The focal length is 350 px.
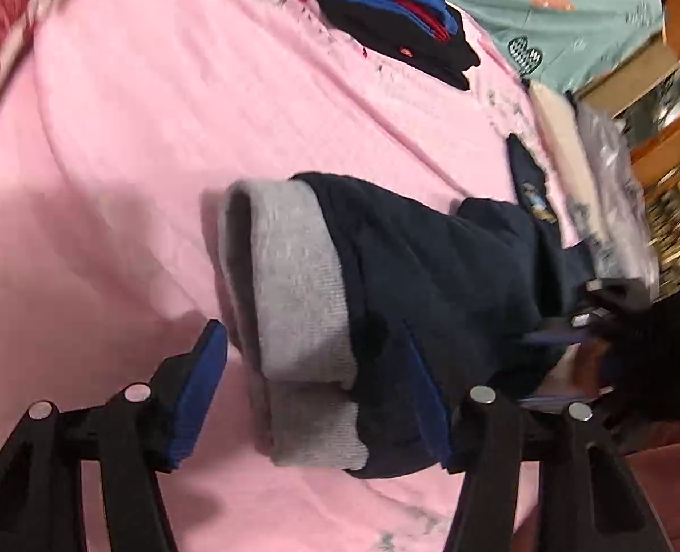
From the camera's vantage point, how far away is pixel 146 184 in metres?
0.14

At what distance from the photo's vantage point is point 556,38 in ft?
2.07

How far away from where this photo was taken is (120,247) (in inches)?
4.84

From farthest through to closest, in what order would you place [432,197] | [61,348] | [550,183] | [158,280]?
[550,183]
[432,197]
[158,280]
[61,348]

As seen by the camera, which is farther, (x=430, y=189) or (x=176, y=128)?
(x=430, y=189)

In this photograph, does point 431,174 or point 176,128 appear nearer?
point 176,128

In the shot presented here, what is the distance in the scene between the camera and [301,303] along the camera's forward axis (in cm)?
13.3

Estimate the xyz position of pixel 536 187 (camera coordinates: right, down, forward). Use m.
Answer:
(0.328, -0.136, 0.502)

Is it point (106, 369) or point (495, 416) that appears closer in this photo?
point (495, 416)

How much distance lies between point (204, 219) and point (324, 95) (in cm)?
14.7

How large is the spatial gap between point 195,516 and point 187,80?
22.0 cm

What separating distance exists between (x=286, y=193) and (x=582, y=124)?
93.2 cm

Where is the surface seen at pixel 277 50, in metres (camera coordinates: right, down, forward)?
(-0.044, -0.168, 0.220)

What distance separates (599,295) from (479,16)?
0.68 meters

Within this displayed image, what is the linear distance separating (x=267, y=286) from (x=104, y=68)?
0.493 ft

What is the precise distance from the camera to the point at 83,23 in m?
0.12

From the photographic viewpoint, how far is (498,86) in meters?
0.57

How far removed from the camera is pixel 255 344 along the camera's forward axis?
0.15m

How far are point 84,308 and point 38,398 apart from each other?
4.2 centimetres

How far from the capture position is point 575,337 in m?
0.17

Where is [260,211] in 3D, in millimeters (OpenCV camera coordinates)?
(-31, -25, 133)

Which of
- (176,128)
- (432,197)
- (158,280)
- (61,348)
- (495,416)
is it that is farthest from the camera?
(432,197)

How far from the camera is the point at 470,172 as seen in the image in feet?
1.15
